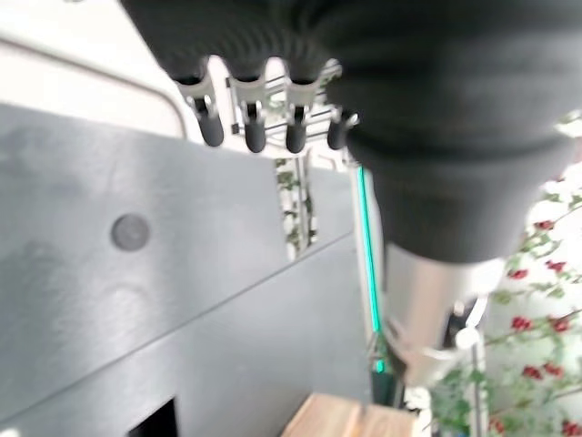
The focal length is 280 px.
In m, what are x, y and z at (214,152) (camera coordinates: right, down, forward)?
(-0.074, -0.074, 0.255)

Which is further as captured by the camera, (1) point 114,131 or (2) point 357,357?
(2) point 357,357

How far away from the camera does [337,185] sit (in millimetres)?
569

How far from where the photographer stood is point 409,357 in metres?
0.093

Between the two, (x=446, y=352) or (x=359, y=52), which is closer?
(x=359, y=52)

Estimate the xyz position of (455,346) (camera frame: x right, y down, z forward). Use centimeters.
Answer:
(4.7, 3.3, 8.5)

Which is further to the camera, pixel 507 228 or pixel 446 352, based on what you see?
pixel 446 352

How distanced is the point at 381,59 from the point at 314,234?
1.297 ft

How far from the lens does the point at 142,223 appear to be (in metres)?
0.188

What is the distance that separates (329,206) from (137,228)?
376 mm

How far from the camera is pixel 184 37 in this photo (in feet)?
0.249

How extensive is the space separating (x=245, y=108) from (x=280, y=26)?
0.082m

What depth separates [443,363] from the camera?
9.1 cm

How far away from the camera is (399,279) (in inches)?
3.09

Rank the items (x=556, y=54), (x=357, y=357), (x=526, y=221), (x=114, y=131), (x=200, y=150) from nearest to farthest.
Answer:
(x=556, y=54)
(x=526, y=221)
(x=114, y=131)
(x=200, y=150)
(x=357, y=357)

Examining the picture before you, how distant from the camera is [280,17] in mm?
63

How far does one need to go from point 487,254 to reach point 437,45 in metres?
0.044

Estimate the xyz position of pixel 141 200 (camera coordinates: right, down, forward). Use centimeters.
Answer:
(-10.3, -2.3, 18.8)

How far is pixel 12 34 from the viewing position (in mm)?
451

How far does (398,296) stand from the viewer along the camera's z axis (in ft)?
0.269

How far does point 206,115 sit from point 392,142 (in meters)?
0.107

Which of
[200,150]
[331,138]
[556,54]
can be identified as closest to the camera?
[556,54]
